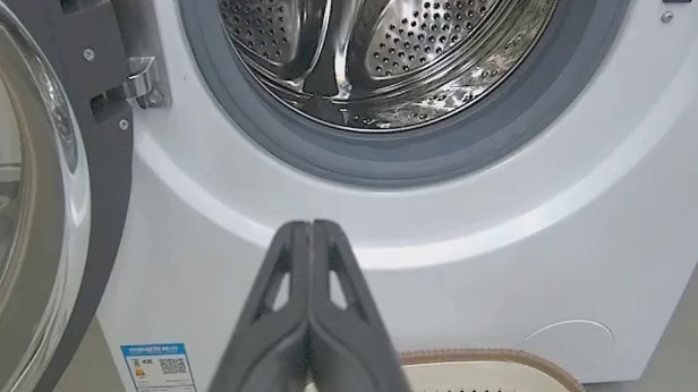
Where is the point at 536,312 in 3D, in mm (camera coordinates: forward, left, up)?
(580, -193, -122)

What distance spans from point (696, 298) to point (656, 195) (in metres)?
0.415

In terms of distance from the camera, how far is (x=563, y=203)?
20.28 inches

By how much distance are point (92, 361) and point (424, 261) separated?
49.3 cm

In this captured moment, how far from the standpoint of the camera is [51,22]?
0.314 metres

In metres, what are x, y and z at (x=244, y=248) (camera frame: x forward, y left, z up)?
(0.505, 0.099, -0.049)

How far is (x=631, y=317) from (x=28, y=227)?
579 millimetres

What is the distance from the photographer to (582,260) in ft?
1.786

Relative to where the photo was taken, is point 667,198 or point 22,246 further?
point 667,198

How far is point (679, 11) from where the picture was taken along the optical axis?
43.3 centimetres

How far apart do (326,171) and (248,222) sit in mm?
88

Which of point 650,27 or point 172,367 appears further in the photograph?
point 172,367

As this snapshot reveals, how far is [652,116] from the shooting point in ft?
1.569

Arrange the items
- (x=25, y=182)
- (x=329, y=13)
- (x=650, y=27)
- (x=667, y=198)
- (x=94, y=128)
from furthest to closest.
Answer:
1. (x=329, y=13)
2. (x=667, y=198)
3. (x=650, y=27)
4. (x=94, y=128)
5. (x=25, y=182)

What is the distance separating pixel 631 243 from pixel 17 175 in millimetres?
519

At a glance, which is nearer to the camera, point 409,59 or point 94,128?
point 94,128

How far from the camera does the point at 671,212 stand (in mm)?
521

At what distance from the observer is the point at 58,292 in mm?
299

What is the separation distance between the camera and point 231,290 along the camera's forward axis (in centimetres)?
53.3

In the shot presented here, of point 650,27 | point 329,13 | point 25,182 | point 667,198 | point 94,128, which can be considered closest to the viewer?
point 25,182

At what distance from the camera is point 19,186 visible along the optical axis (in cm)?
30.1

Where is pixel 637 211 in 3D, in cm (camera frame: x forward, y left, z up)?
(51.6, -26.3, -1.5)

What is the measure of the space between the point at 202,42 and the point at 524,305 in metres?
0.402
